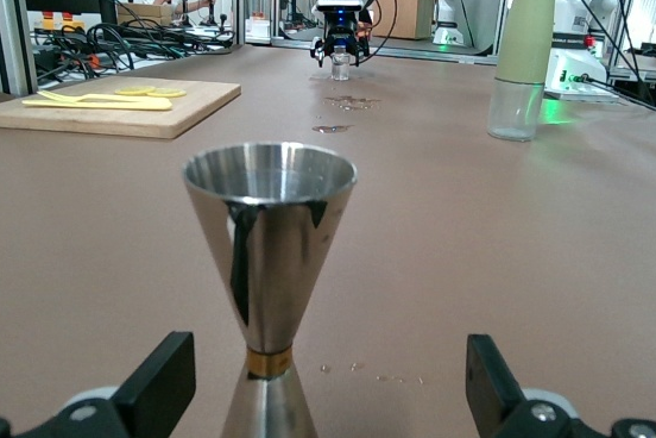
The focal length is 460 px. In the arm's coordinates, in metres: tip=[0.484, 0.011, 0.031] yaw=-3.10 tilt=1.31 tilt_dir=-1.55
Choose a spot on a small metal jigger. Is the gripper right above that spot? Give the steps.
Small metal jigger: at (269, 201)
Where the gripper would land: (333, 342)
Error right in the image ~ -0.015 m
Error up in the image ~ -0.036 m (measured in the arm's xy plane; from this camera angle, the point appears above the landing spot)
Image right, in the arm's axes = (cos(yaw), sin(yaw)) = (cos(-3.10), sin(-3.10)) = (-0.999, -0.042)
Image up, in the arm's axes = (-sin(yaw), cos(yaw)) = (0.042, -0.999)
Move = error right * image right + error up * image up = -0.015 * (-0.999, -0.042) + (-0.036) * (0.042, -0.999) = (0.013, 0.037) m
Target = tip + move = (0.484, 0.011) + (0.013, 0.037) = (0.497, 0.048) m
Length of the move = sqrt(0.013**2 + 0.037**2) = 0.039 m
Lined up (within 0.02 m)? 0.039 >= 0.02, so no
